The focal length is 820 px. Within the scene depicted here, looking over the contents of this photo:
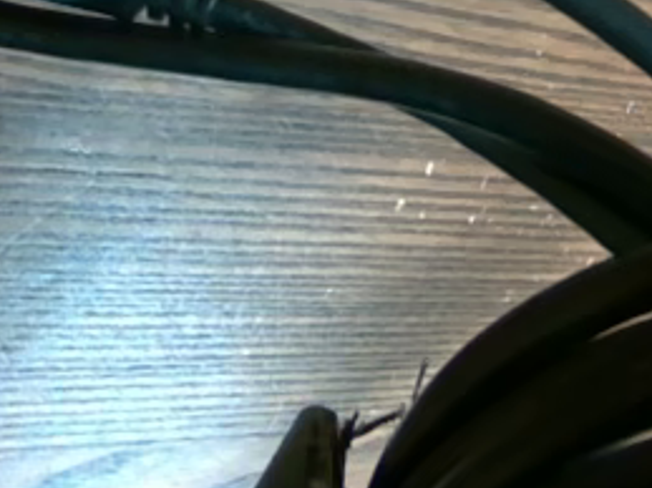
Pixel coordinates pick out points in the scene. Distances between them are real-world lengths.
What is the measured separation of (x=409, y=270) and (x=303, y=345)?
1.26 inches

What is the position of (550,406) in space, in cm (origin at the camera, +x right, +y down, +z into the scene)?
(2.0, 1.4, 7.2)

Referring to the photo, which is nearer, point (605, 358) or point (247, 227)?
point (605, 358)

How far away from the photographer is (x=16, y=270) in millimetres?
175

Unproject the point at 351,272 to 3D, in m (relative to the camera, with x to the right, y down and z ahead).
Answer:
(0.006, 0.007, 0.198)

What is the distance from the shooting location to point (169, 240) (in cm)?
18.0

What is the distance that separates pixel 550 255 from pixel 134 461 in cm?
11.7

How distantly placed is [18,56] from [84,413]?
0.286 feet

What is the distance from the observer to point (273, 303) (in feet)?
0.645

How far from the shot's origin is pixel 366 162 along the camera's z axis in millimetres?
183

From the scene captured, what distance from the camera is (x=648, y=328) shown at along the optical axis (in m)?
0.072

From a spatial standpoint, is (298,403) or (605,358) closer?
(605,358)

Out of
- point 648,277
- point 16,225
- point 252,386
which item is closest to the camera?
point 648,277

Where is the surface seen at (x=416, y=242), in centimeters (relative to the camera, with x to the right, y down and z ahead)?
(2.2, -0.1, 19.9)

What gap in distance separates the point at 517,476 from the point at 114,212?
0.121 m

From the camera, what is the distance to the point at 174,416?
0.678 feet

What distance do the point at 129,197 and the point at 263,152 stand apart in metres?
0.029

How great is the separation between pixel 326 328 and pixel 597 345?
135 millimetres

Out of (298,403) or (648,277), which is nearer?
(648,277)

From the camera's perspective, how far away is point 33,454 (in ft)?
0.659

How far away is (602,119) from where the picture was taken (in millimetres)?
195

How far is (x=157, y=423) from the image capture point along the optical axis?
8.10 inches

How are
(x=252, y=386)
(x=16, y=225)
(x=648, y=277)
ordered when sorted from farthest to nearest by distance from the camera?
(x=252, y=386)
(x=16, y=225)
(x=648, y=277)
